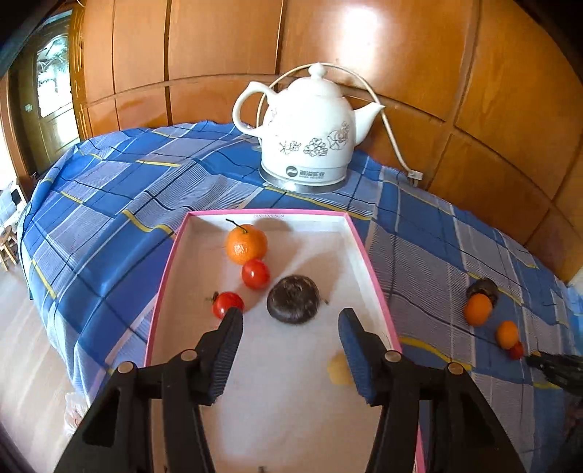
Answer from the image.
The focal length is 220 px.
1. Would the robot find the dark fruit at (294, 299) too wide for its fingers, which open to 8.6 cm?
a. Yes b. No
b. No
2. The dark fruit at (294, 299) doesn't move. Which direction in the frame, up or down, does the blue checked cloth at (98, 225) have to travel to reach it?
a. up b. down
b. down
3. Look at the orange at (478, 307): is the small red tomato at (255, 276) to its left or its right in the photo?
a. right b. left
b. left
4. To put the orange at (478, 307) where the dark fruit at (294, 299) is, should it go right or left in the photo?
a. right b. left
b. left
5. Going by the photo, to move the blue checked cloth at (98, 225) to where the orange at (478, 307) is, would you go right or left?
a. left b. right
b. right
6. Does the small red tomato at (255, 276) have a width above 4 cm?
a. No b. Yes
a. No
7. Up or down in the image: which way must the orange at (478, 307) move to reach the blue checked cloth at (98, 225)?
a. down b. up
b. up
